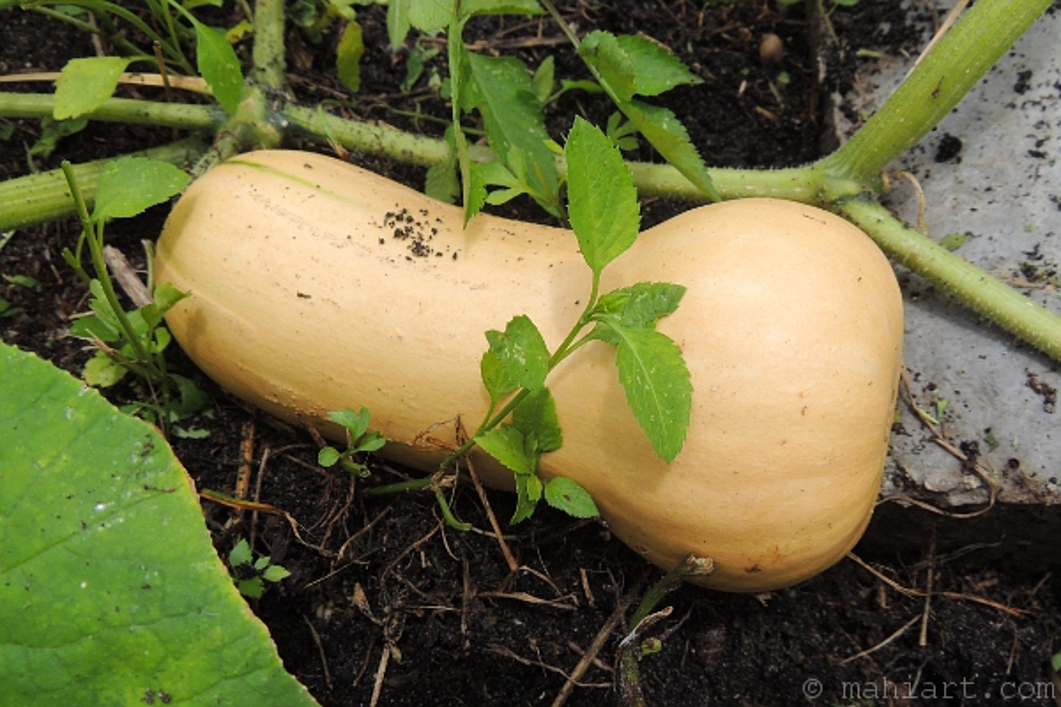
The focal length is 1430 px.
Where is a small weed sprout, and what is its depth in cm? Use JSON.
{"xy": [352, 442], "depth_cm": 49.6}
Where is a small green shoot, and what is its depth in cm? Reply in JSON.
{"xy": [108, 317], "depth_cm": 50.8}
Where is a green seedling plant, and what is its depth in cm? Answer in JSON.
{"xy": [600, 324], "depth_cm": 45.5}
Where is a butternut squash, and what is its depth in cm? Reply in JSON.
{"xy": [442, 283], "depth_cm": 49.5}
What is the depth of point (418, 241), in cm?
50.3
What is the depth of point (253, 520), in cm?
52.5
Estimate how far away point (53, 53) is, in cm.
59.6
